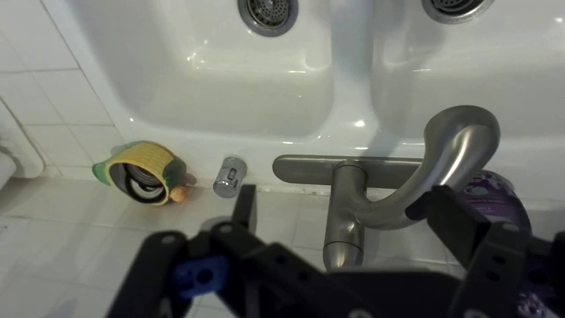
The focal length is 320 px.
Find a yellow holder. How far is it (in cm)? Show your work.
Pixel: (146, 164)
Endpoints: (113, 154), (187, 193)
Size in pixels = √((187 - 113)² + (193 - 154)²) = 84 px
True size ≈ 13.7 cm
Distance = focal length · true size / size in pixels = 320 · 13.7 / 84 = 52.2 cm
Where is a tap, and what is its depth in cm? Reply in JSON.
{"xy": [346, 202], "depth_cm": 42.0}
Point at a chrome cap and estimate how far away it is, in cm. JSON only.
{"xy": [230, 176], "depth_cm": 52.3}
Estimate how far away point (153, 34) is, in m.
0.62
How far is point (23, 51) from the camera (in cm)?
52.9
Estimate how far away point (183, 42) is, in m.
0.67
